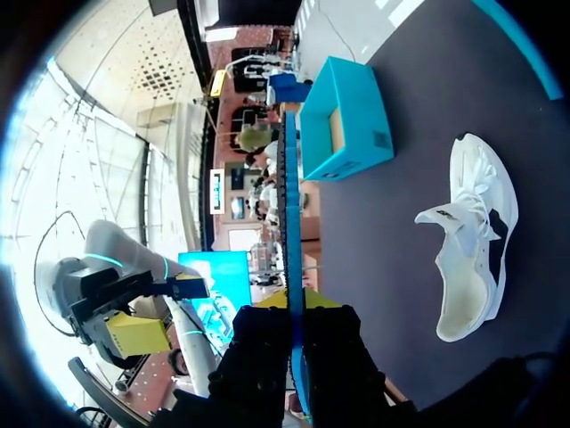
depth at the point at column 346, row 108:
36.1 cm.
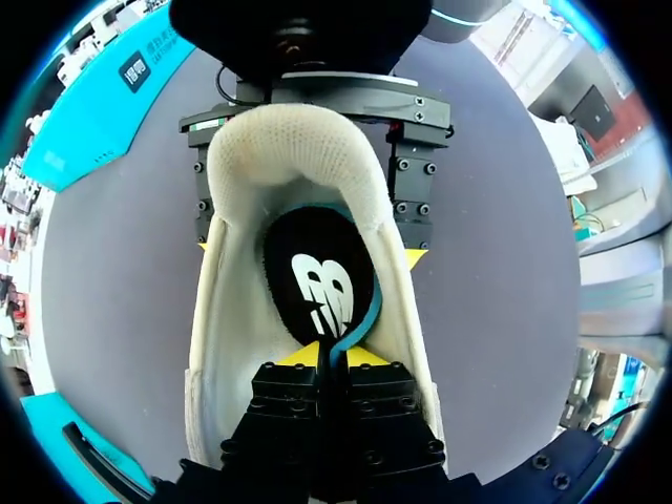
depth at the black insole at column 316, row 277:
10.7 cm.
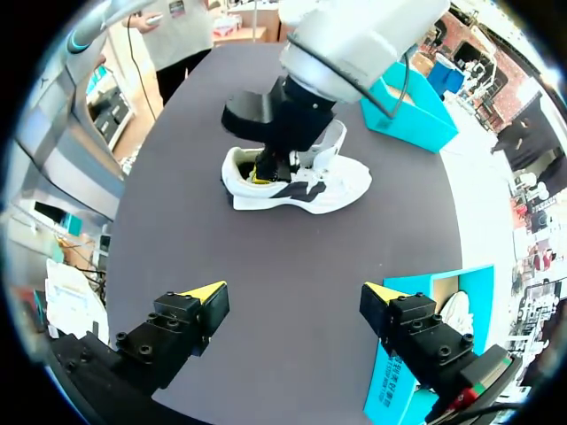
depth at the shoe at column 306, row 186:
30.8 cm.
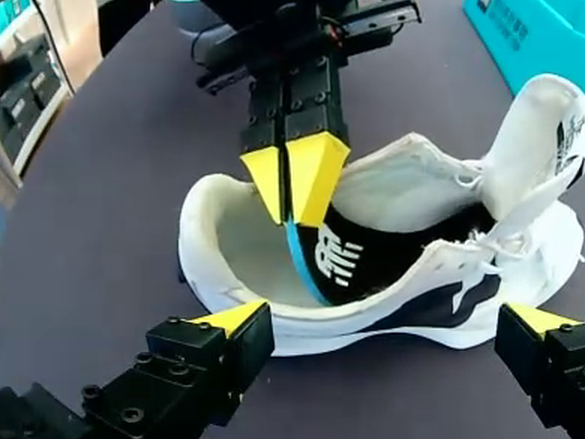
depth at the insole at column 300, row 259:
13.8 cm.
